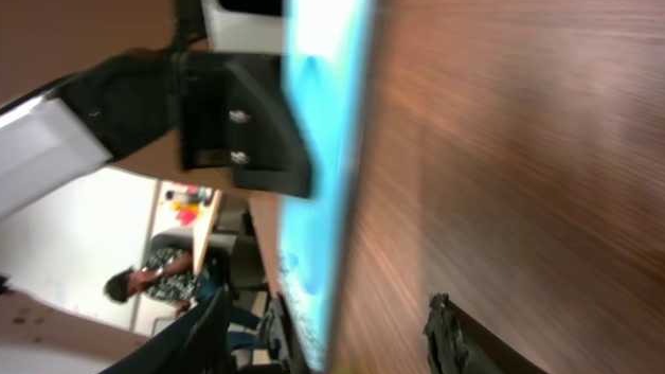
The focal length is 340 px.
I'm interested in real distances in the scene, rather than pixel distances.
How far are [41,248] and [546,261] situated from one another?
319.7 cm

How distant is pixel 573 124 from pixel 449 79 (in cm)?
12.7

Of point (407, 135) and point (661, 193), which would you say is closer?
point (661, 193)

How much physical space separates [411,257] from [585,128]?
0.570ft

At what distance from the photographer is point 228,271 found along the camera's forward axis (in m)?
2.31

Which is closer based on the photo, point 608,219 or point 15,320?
point 608,219

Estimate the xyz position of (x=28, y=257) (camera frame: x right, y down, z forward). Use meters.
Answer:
(-2.210, 0.515, 2.453)

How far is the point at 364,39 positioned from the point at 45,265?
3281mm

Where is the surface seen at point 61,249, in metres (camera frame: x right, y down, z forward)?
(-1.994, 0.461, 2.492)

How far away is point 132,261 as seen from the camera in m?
2.65

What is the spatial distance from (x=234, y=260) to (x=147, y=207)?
802 mm

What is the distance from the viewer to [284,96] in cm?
14.1

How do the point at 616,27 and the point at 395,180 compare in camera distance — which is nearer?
the point at 616,27

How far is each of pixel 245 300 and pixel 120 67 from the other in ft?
8.15

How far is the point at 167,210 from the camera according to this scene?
232.2 centimetres

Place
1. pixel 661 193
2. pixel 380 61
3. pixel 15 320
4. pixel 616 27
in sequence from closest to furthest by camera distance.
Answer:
pixel 661 193
pixel 616 27
pixel 15 320
pixel 380 61

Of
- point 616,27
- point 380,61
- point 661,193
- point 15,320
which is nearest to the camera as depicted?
point 661,193

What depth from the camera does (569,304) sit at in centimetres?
20.0

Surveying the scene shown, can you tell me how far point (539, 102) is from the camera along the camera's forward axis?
0.24m

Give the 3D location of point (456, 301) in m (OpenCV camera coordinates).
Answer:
(0.098, 0.090, 0.269)

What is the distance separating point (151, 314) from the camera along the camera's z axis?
2.83 meters

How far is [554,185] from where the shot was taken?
0.22 meters

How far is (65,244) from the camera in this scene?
2.48m
